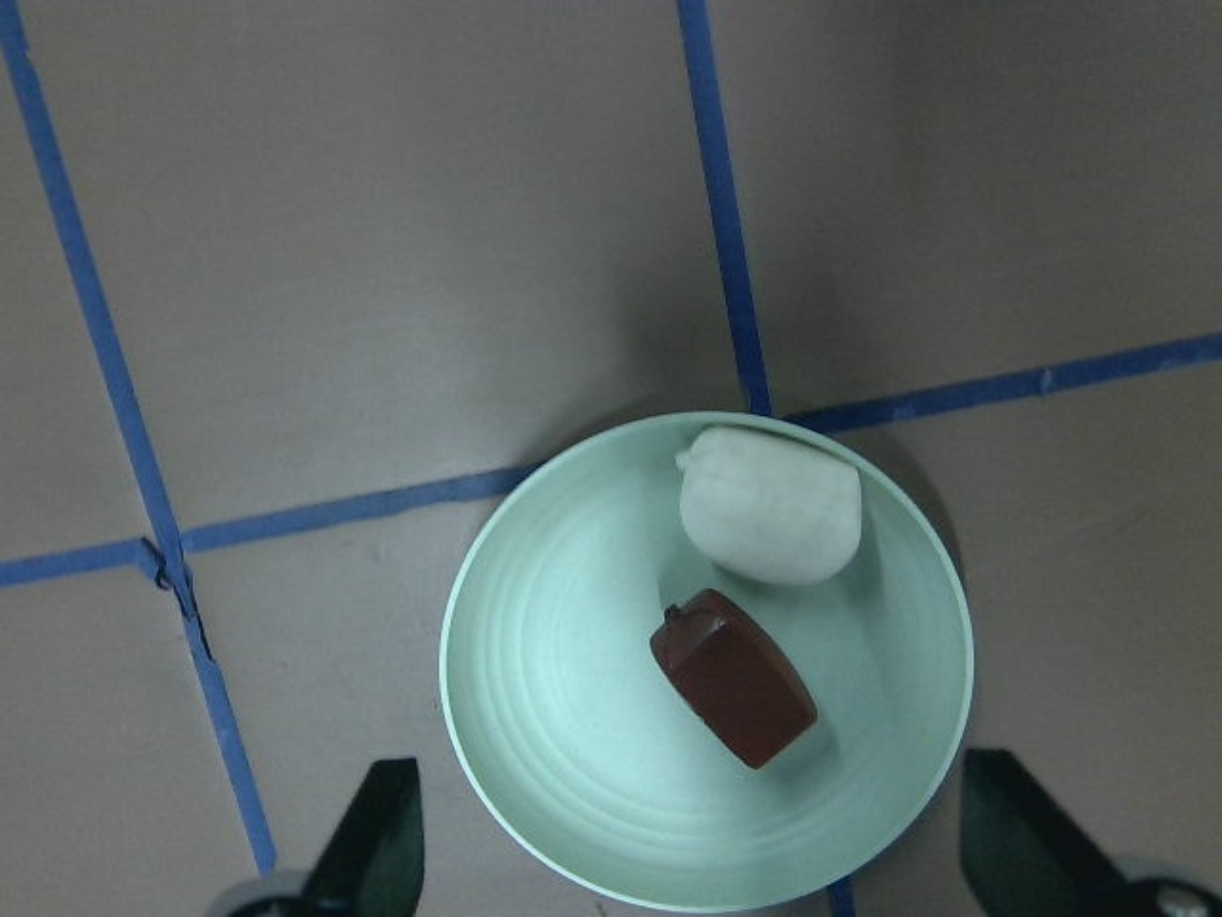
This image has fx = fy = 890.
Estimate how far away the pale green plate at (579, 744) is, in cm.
33.2
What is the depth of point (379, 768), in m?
0.14
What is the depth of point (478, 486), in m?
0.35
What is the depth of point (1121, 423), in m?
0.33
